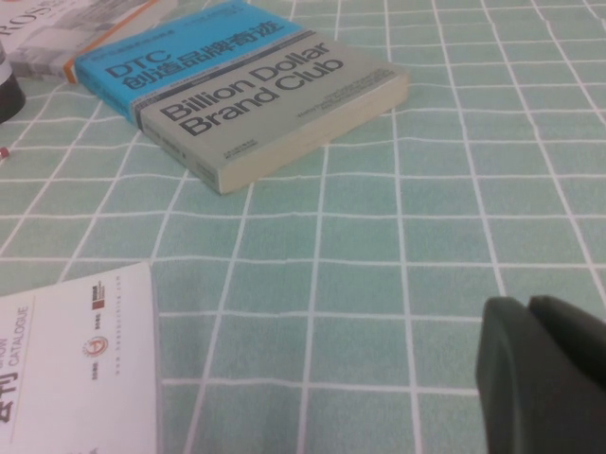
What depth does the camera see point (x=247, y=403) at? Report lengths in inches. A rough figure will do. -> 10
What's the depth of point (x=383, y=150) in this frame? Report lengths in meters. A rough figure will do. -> 0.41
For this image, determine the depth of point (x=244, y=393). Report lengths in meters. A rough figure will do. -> 0.27
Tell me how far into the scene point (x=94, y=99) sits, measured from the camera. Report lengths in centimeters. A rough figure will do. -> 51
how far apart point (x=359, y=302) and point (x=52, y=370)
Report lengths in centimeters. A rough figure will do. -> 15
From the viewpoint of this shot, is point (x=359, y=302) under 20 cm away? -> No.
